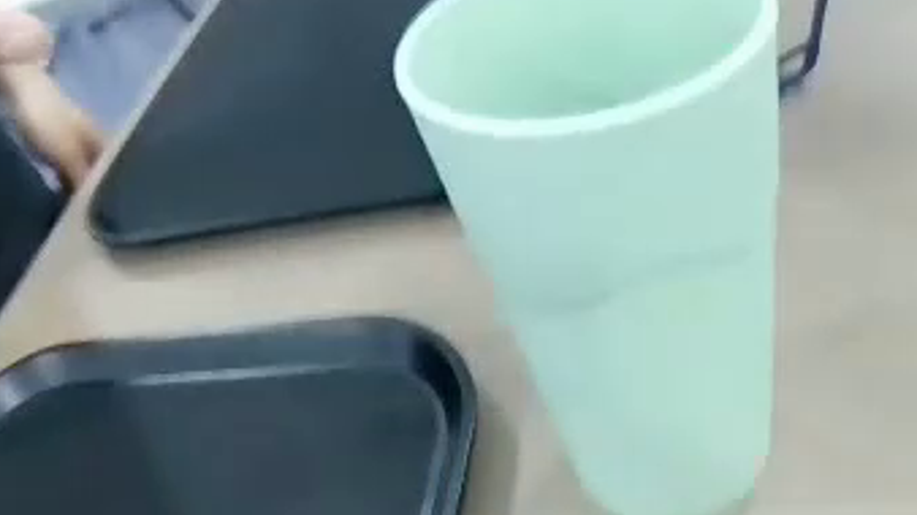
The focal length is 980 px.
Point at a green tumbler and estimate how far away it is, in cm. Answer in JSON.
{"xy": [622, 272], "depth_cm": 21.5}
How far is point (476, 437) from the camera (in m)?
0.341
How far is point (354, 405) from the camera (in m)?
0.360
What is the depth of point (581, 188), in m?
0.195
